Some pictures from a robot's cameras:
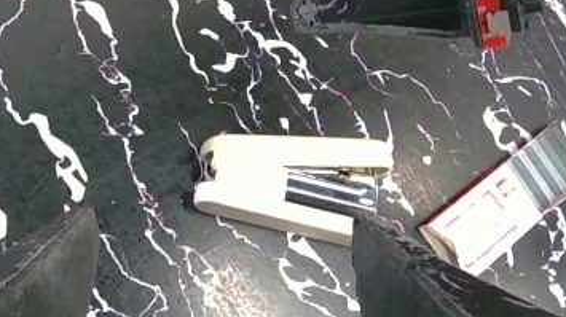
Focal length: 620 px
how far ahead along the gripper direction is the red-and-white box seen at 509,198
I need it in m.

About 0.133 metres.

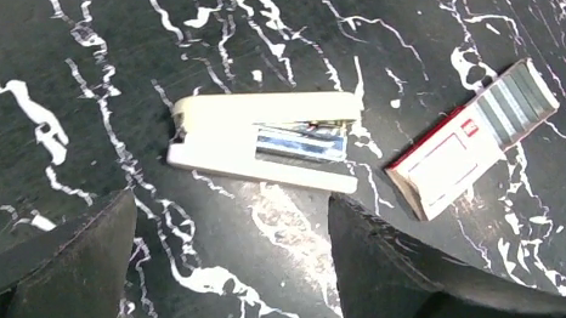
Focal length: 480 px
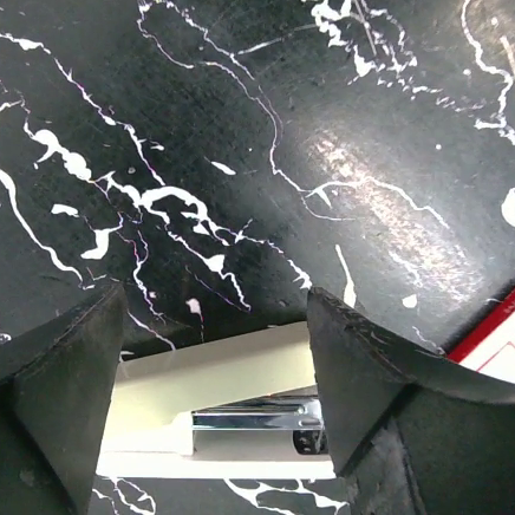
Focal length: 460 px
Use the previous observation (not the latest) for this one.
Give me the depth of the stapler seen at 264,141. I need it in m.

About 0.258 metres.

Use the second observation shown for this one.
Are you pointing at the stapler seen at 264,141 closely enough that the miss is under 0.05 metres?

No.

